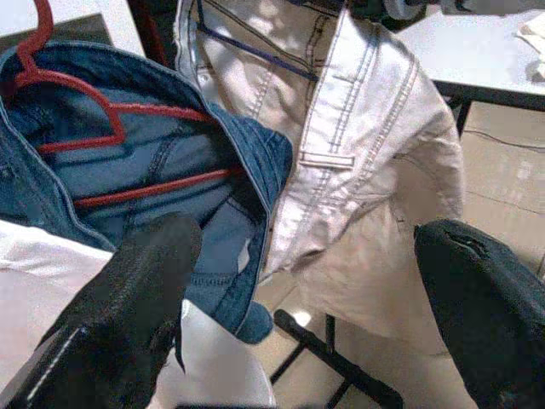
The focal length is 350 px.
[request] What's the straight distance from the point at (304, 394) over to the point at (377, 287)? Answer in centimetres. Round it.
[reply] Around 50 cm, point to point.
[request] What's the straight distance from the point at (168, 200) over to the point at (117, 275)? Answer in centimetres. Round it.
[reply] Around 23 cm, point to point.
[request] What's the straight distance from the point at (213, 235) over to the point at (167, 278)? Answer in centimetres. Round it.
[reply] Around 23 cm, point to point.
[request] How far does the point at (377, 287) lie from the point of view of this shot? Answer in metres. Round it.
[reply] It's about 0.47 m away.
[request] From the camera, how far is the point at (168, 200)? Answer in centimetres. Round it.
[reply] The camera is 29 cm from the point at (168, 200).
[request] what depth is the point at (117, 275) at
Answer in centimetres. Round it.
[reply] Roughly 7 cm.
